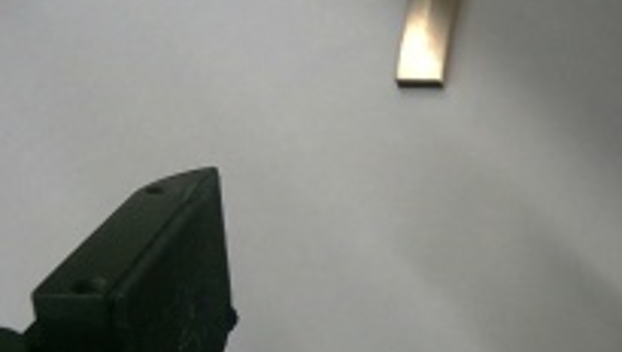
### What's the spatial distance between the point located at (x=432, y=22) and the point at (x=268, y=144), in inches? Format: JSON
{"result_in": 2.1}

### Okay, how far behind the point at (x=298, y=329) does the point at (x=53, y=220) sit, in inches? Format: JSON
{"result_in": 1.6}

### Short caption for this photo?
Dark gripper near a shiny strip on a plain surface

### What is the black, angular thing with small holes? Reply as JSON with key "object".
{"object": "gripper finger"}

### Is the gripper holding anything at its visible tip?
No, nothing is held at the visible tip of the gripper.

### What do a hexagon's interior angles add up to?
720 degrees

